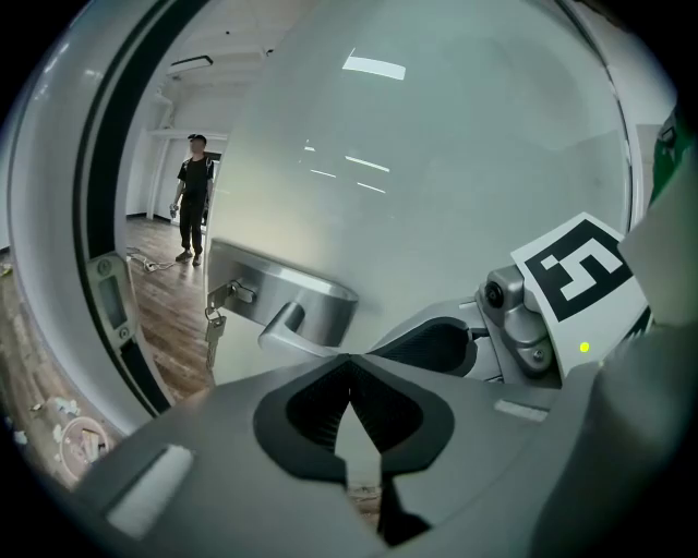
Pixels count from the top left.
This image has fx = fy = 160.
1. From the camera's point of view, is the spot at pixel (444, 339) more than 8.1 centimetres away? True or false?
True
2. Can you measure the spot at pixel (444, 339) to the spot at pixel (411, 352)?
~3 centimetres
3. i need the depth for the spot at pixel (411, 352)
~13 centimetres
